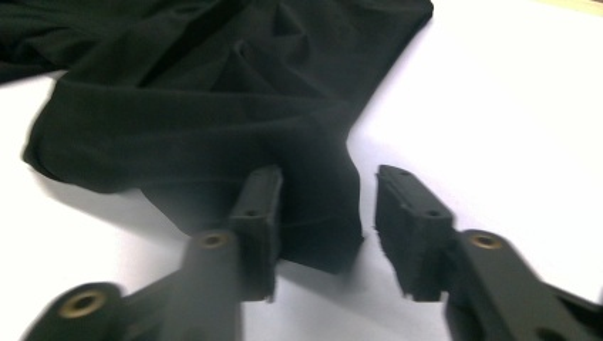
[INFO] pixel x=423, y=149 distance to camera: 18 cm
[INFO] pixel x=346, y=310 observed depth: 13 cm
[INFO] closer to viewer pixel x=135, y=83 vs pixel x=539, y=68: pixel x=135, y=83
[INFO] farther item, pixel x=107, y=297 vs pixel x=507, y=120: pixel x=507, y=120
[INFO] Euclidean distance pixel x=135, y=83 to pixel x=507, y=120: 22 cm
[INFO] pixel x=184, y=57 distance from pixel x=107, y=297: 17 cm
